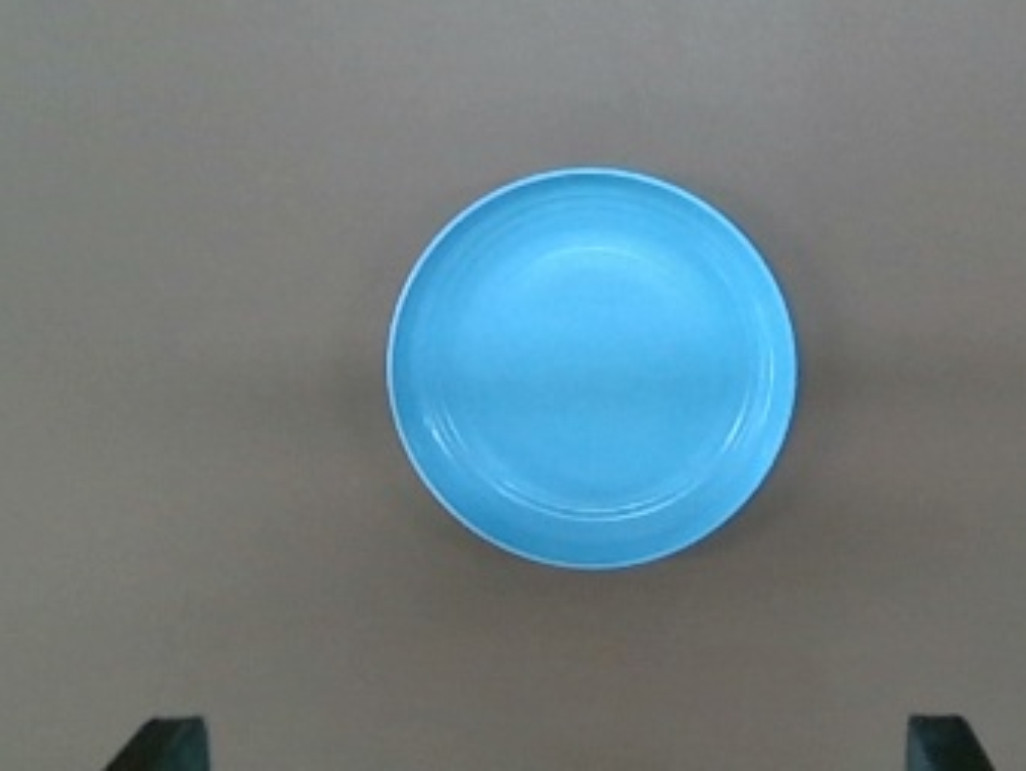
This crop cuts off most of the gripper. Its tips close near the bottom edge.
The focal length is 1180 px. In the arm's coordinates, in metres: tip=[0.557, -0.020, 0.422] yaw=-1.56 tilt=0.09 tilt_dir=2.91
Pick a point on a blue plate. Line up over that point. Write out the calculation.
Blue plate: pixel (592, 370)
Spot straight below the gripper: (635, 269)
Gap right in the image ≈ -0.023 m
Gap up in the image ≈ -0.050 m
Image right, in the arm's axes = (cos(yaw), sin(yaw)) = (cos(-1.56), sin(-1.56)) = (0.011, -1.000)
Image up, in the arm's axes = (-sin(yaw), cos(yaw)) = (1.000, 0.011)
Move = gap right × image right + gap up × image up = -0.023 × (0.011, -1.000) + (-0.050) × (1.000, 0.011) = (-0.050, 0.022) m
Target = tip + move = (0.557, -0.020) + (-0.050, 0.022) = (0.507, 0.002) m
Distance to move = √((-0.050)² + 0.022²) = 0.055 m
Already lined up (within 0.02 m)? 0.055 ≥ 0.02, so no
